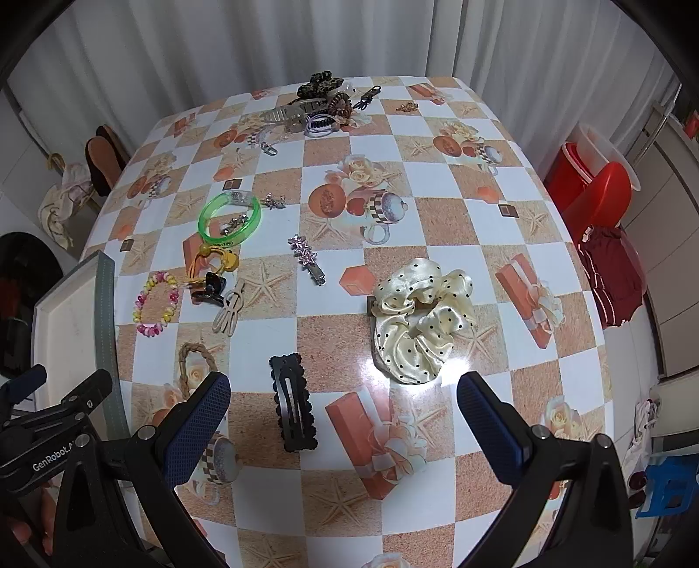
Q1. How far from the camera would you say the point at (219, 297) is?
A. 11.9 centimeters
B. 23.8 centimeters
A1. B.

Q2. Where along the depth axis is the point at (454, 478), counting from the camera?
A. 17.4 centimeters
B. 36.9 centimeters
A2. A.

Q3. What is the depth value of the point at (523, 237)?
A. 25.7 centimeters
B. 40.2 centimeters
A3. A.

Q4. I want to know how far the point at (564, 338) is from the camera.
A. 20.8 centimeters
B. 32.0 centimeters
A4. A.

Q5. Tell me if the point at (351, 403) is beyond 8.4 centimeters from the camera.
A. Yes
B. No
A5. A.

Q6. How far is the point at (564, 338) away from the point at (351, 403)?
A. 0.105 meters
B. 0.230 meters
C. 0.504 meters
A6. B.

